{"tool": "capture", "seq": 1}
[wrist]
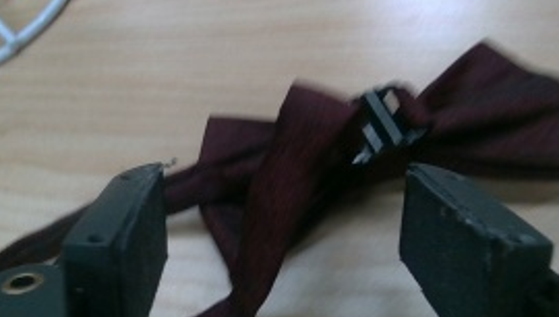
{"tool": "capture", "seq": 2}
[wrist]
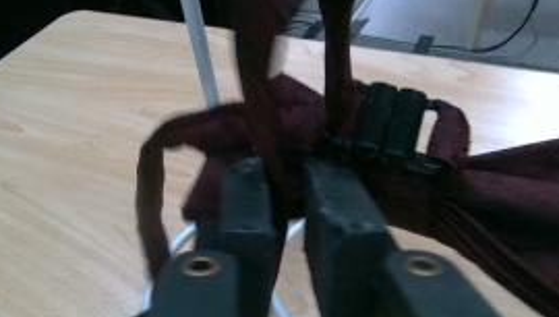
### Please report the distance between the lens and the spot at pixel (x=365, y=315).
3.1 inches

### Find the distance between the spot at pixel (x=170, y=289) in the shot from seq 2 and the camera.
2.5 inches

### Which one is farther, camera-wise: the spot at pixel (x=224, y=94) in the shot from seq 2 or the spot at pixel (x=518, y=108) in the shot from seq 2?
the spot at pixel (x=224, y=94) in the shot from seq 2

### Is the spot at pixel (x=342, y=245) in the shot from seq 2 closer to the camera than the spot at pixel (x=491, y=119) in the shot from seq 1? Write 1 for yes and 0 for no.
1

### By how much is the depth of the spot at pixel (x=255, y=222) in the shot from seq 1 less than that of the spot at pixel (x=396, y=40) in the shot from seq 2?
59.8 inches

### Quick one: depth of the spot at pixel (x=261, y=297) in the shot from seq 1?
3.5 inches

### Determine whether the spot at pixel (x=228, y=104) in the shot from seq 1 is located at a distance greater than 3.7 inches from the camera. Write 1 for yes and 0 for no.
1

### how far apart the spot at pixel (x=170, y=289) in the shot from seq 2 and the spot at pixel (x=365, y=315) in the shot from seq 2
1.4 inches

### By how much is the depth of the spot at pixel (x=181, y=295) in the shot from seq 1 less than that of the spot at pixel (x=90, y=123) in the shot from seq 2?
9.2 inches

